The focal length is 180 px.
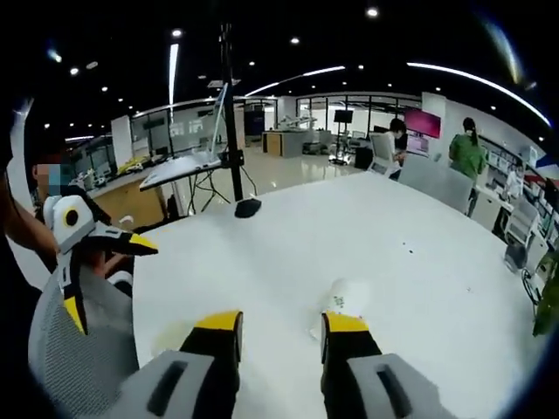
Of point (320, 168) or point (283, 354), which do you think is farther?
point (320, 168)

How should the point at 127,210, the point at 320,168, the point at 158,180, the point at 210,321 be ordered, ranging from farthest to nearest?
the point at 320,168 → the point at 127,210 → the point at 158,180 → the point at 210,321

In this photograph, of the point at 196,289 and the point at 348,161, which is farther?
the point at 348,161

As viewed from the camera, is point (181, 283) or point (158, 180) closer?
point (181, 283)

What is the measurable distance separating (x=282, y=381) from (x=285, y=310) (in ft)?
0.389

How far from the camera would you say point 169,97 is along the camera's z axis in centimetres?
399.2

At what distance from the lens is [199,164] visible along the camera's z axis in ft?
1.654

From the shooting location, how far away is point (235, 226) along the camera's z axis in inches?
19.37

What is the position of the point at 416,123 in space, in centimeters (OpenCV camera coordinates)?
(203.4, -152.3, 187.1)

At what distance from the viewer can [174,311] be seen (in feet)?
0.840

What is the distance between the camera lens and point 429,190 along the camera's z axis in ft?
2.417

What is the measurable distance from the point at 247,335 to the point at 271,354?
4.6 cm

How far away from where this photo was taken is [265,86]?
4681mm

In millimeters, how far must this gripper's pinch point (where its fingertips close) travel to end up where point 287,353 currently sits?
146

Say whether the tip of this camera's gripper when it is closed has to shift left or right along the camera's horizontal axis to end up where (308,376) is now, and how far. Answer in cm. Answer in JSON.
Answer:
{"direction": "right", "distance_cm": 2.6}

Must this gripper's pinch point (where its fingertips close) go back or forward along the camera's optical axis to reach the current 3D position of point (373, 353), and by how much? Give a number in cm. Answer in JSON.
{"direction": "back", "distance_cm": 6.7}

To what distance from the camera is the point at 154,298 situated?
0.273 meters

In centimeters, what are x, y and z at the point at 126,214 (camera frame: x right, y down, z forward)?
(-155.3, -11.1, 137.9)

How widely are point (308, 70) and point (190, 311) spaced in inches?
213.16

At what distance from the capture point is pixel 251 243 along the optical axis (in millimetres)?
424

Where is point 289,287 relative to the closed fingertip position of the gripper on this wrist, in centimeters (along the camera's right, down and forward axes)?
(0.6, 5.6, 18.8)

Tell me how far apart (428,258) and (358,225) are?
0.740ft

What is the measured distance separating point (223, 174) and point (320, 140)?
2951mm

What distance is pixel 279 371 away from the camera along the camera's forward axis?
0.185 m

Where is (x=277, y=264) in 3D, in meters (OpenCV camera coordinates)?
(-0.006, 0.080, 0.365)

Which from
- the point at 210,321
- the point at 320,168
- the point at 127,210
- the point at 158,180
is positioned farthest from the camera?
the point at 320,168

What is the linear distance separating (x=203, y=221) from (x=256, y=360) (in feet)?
1.392
